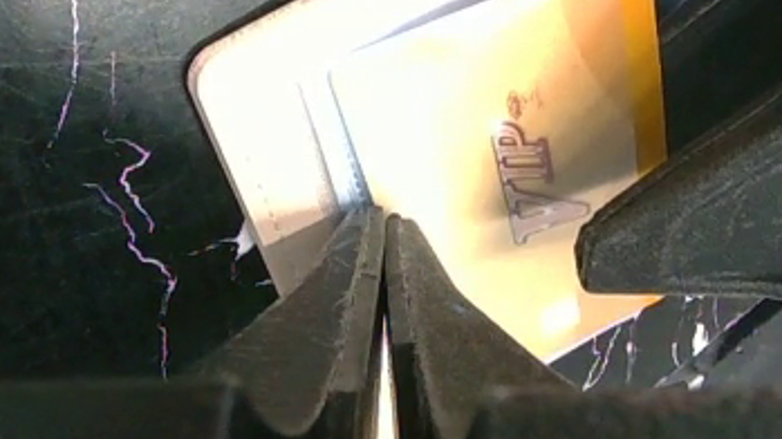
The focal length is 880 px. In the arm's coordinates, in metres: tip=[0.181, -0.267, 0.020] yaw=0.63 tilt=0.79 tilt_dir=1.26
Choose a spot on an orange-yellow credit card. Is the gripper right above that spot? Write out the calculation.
Orange-yellow credit card: at (503, 117)
Where the gripper would land: (360, 218)
Gap right in the image ≈ 0.018 m
Gap up in the image ≈ 0.019 m
Image right, in the arm's axes = (cos(yaw), sin(yaw)) = (cos(0.63), sin(0.63)) = (0.808, 0.589)
Image up, in the arm's axes = (-sin(yaw), cos(yaw)) = (-0.589, 0.808)
Move = gap right × image right + gap up × image up = 0.018 × (0.808, 0.589) + 0.019 × (-0.589, 0.808) = (0.003, 0.026) m
Goal = tip + move = (0.181, -0.267) + (0.003, 0.026) = (0.184, -0.241) m
Length of the move = √(0.003² + 0.026²) = 0.026 m
Lined up (within 0.02 m)? 0.026 ≥ 0.02, so no
